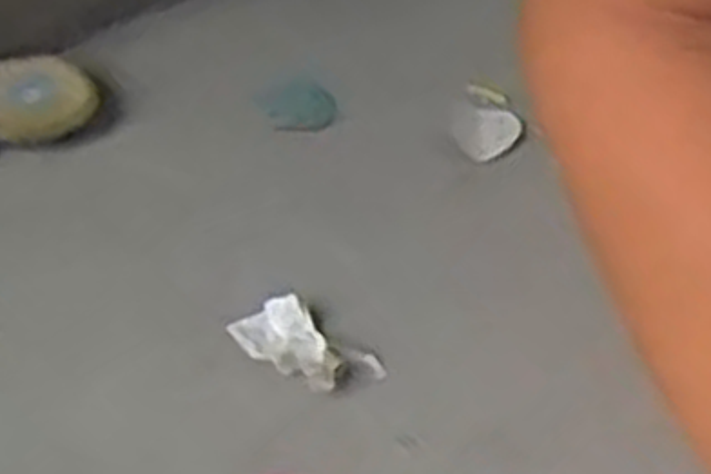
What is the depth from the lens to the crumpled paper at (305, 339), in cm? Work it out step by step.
Edges: (273, 297), (380, 379)
True span across the line of sight ≈ 15.4 cm
Span in pixels = sqrt((380 - 273)^2 + (379 - 297)^2) = 135 px
Focal length ≈ 1380 px
Distance from the camera = focal length * true span / span in pixels = 1380 * 15.4 / 135 = 157.4 cm
